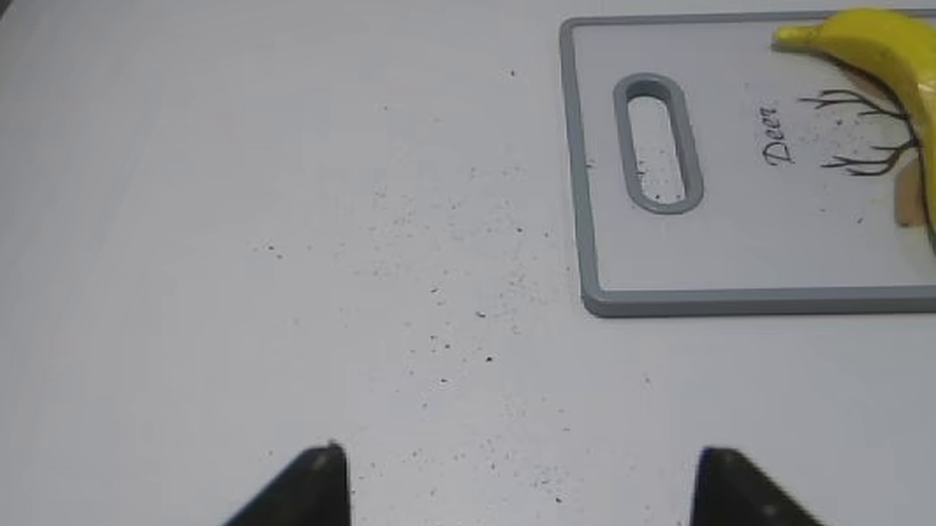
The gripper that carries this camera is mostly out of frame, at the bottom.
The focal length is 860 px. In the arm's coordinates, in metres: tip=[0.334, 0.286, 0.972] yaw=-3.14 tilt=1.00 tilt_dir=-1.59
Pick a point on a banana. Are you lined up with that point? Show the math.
Banana: pixel (896, 48)
Spot straight below the gripper: below the image
Gap right in the image ≈ 0.213 m
Gap up in the image ≈ 0.338 m
Image right, in the arm's axes = (cos(yaw), sin(yaw)) = (cos(-3.14), sin(-3.14)) = (-1.000, -0.002)
Image up, in the arm's axes = (-sin(yaw), cos(yaw)) = (0.002, -1.000)
Move = gap right × image right + gap up × image up = 0.213 × (-1.000, -0.002) + 0.338 × (0.002, -1.000) = (-0.212, -0.338) m
Target = tip + move = (0.334, 0.286) + (-0.212, -0.338) = (0.122, -0.052) m
Distance to move = √((-0.212)² + (-0.338)²) = 0.399 m
Lined up (within 0.02 m)? 0.399 ≥ 0.02, so no
